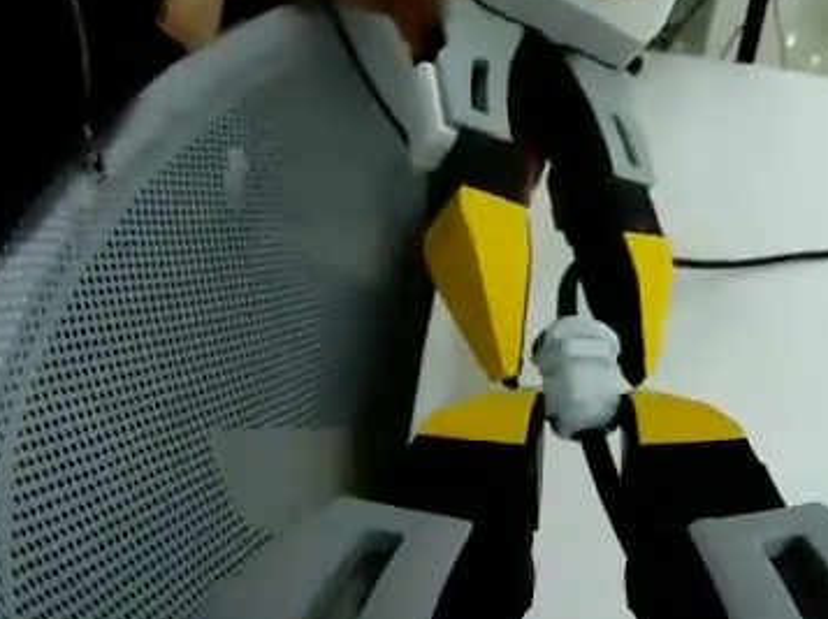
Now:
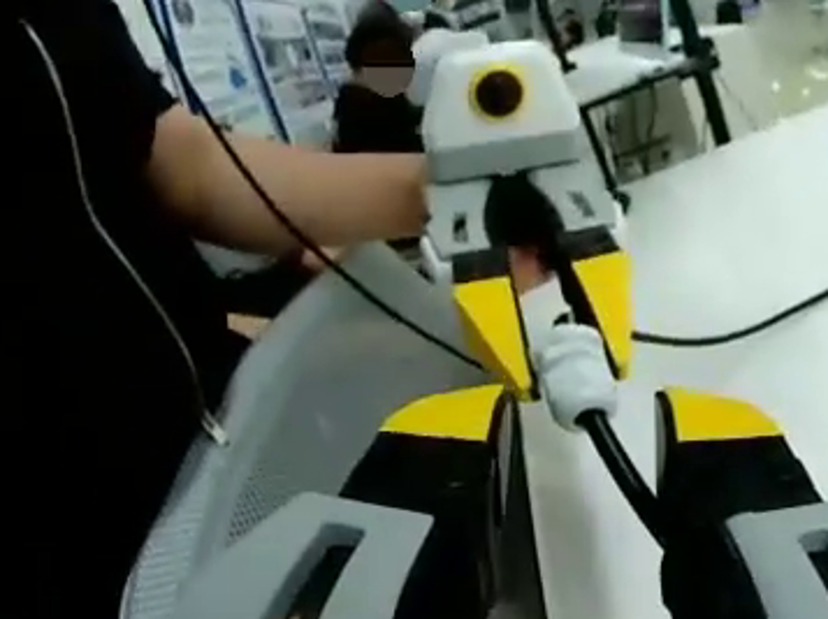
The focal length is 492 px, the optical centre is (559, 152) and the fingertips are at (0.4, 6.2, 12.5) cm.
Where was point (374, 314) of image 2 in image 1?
[345, 68]
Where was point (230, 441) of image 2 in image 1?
[111, 171]
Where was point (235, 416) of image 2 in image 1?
[128, 141]
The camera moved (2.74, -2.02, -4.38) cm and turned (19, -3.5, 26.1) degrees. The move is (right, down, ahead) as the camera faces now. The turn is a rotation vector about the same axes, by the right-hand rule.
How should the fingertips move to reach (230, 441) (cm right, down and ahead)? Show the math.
In image 1: (111, 171)
Lens distortion: too large to triangulate
Depth ≈ 17.0 cm
Right of the camera ≈ -16.2 cm
Down from the camera ≈ 14.3 cm
Offset = (right, down, depth) - fingertips = (-16.2, 14.3, 17.0) - (0.4, 6.2, 12.5) = (-16.6, 8.1, 4.5) cm
Between the fingers? no
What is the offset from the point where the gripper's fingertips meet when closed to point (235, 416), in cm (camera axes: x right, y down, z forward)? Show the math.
In image 1: (128, 141)
Lens distortion: too large to triangulate
Depth ≈ 18.5 cm
Right of the camera ≈ -16.7 cm
Down from the camera ≈ 13.6 cm
Offset = (right, down, depth) - fingertips = (-16.7, 13.6, 18.5) - (0.4, 6.2, 12.5) = (-17.1, 7.4, 6.0) cm
Between the fingers? no
